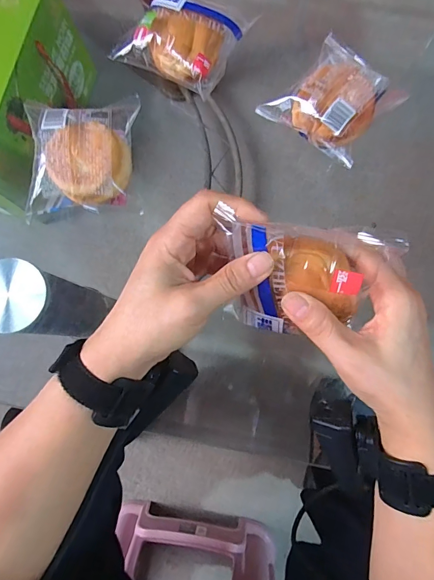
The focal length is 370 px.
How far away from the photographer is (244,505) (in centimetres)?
75.0

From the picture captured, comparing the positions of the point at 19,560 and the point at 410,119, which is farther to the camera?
the point at 410,119

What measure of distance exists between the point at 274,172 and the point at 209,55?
501 millimetres

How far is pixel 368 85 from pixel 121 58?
0.252 m

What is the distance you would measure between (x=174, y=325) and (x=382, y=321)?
0.429ft

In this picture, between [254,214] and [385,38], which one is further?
[385,38]

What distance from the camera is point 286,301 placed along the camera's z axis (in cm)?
23.1

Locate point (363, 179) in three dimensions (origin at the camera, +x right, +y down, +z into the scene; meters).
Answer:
(0.341, -0.256, 0.844)

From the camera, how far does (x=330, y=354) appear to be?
231mm

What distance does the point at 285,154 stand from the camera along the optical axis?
84.8cm

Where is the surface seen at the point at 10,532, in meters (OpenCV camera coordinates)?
(-0.132, 0.155, 0.243)

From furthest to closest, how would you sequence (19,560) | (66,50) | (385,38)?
(385,38) > (66,50) > (19,560)

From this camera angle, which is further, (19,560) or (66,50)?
(66,50)

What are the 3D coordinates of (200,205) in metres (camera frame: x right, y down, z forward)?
(-0.010, -0.053, 0.228)

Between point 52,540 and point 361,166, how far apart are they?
0.868 metres

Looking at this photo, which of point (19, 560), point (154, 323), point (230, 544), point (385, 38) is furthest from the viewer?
point (385, 38)

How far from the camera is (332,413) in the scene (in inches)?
11.05

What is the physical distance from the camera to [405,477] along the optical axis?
0.234 metres

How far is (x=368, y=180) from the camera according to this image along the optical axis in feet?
2.763

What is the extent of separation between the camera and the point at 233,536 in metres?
0.687

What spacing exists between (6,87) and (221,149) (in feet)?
1.387

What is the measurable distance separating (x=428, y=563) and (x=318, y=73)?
0.399m

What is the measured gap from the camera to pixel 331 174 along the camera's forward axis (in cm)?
85.4
